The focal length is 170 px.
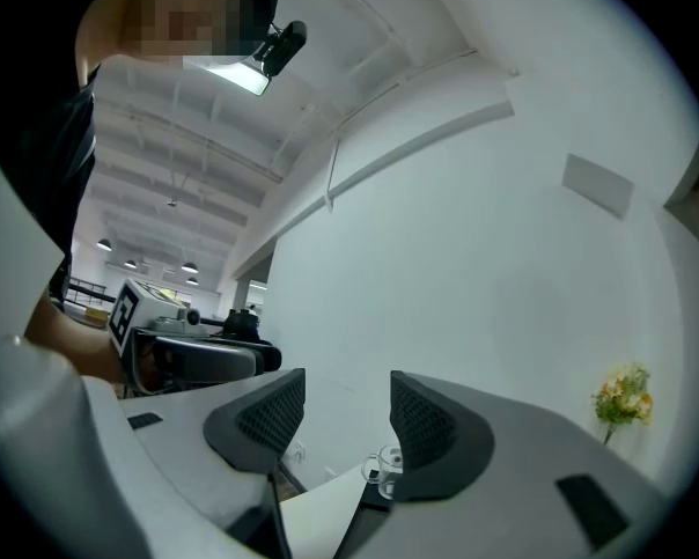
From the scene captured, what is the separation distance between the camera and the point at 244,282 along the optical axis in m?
4.634

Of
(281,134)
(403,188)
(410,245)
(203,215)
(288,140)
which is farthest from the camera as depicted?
(203,215)

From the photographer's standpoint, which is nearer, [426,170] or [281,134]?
[426,170]

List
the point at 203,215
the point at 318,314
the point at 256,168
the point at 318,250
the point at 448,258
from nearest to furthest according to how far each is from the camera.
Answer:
the point at 448,258
the point at 318,314
the point at 318,250
the point at 256,168
the point at 203,215

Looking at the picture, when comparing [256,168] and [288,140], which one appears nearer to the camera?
[288,140]

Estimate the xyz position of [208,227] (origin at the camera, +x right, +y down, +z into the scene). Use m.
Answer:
(-4.277, -1.593, 4.363)

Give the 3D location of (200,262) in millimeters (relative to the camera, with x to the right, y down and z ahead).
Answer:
(-5720, -674, 5518)

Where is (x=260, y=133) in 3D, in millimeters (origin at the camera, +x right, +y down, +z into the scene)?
(-1220, -2021, 1848)

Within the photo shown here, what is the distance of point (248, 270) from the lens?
3.375 metres

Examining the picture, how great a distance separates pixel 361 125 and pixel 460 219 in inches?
51.19

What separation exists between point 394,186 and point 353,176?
351mm

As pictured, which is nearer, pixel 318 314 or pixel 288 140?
pixel 318 314

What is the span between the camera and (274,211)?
2.231 m

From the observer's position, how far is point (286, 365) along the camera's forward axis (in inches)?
43.81

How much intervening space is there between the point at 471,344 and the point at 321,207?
1.343 metres

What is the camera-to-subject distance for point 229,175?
2.663 m

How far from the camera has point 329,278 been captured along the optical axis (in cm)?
102.6

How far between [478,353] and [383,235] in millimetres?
622

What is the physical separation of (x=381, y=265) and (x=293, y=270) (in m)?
0.865

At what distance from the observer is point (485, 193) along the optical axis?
1.683 feet

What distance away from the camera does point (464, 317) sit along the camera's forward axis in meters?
0.486

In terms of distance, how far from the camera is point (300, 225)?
1.566m

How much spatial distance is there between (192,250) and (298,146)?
568.2 cm
